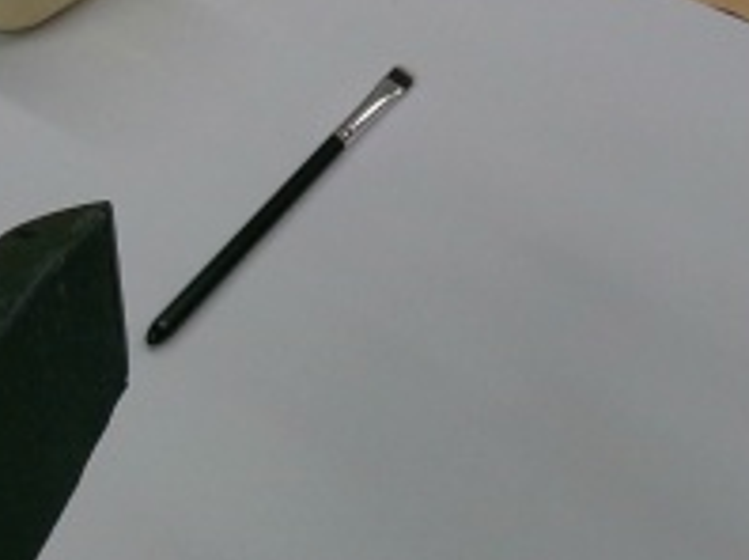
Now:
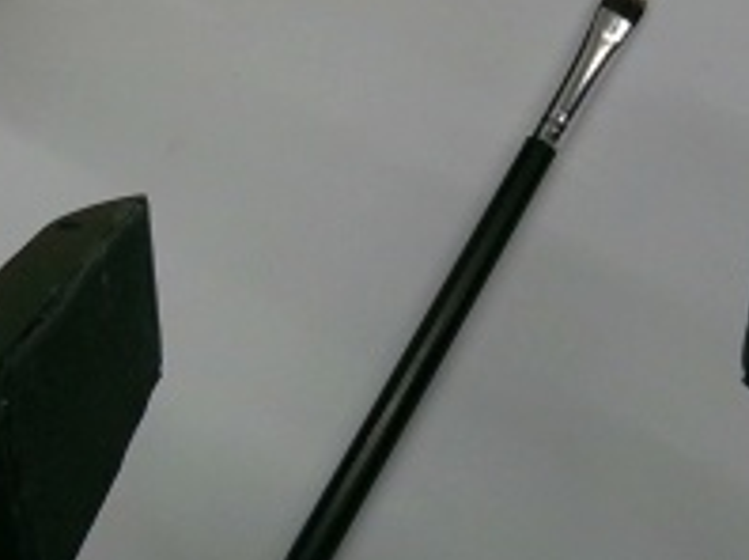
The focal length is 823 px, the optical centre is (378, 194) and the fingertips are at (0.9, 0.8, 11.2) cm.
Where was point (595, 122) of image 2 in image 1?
[373, 141]
